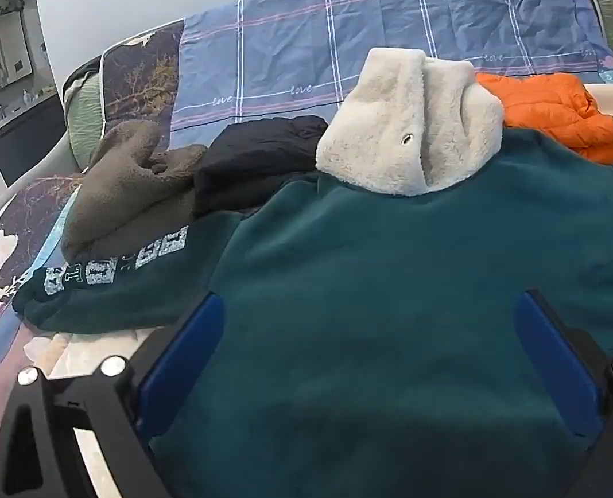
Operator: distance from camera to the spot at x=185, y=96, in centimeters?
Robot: 102.9 cm
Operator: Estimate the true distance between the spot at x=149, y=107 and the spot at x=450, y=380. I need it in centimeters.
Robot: 126.7 cm
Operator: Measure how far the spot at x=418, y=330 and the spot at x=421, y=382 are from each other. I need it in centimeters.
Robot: 4.8 cm
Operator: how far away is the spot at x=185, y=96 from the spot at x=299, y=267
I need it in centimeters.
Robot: 92.9 cm
